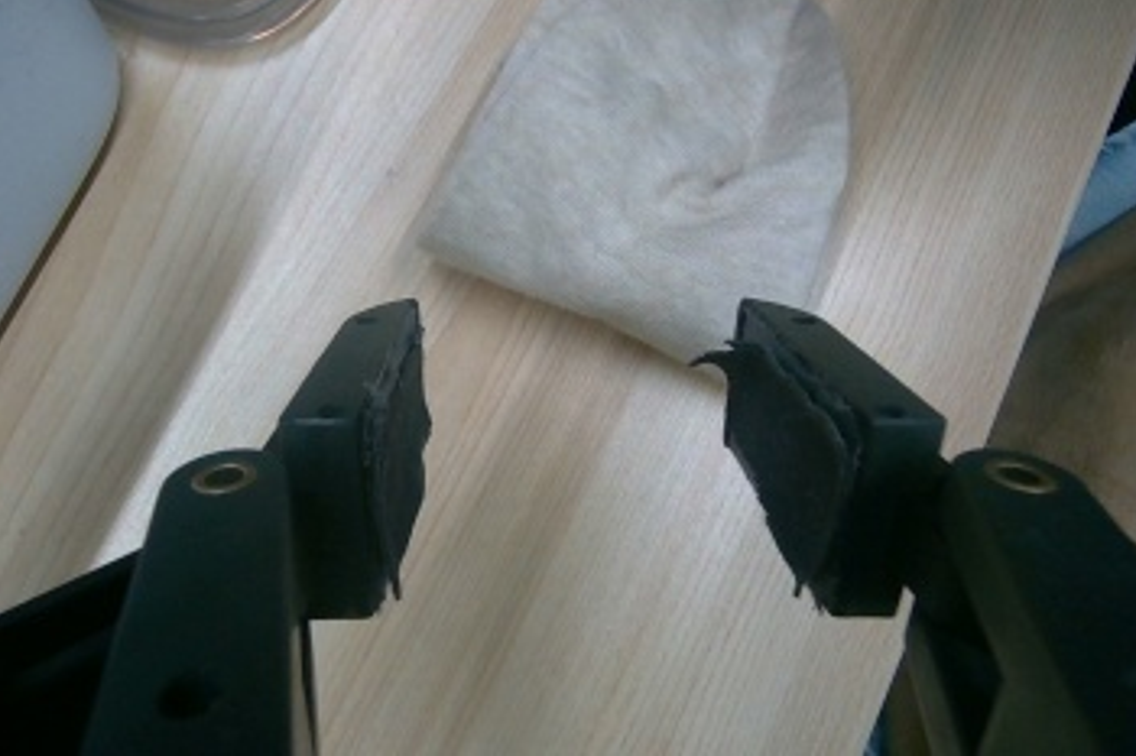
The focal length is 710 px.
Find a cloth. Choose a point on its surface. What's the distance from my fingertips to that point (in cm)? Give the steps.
Where the fingertips would meet: at (560, 336), depth ~ 10.8 cm
Cloth: at (637, 196), depth ~ 15.2 cm
Forward = object depth - fingertip depth = 15.2 - 10.8 = 4.4 cm
Right of the fingertips ~ 1.9 cm
Down from the fingertips ~ -3.2 cm
Total distance = sqrt(forward**2 + right**2 + down**2) = sqrt(4.4**2 + 1.9**2 + (-3.2)**2) = 5.8 cm
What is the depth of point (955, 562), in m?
0.07
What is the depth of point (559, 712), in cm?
15.7
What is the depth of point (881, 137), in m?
0.18
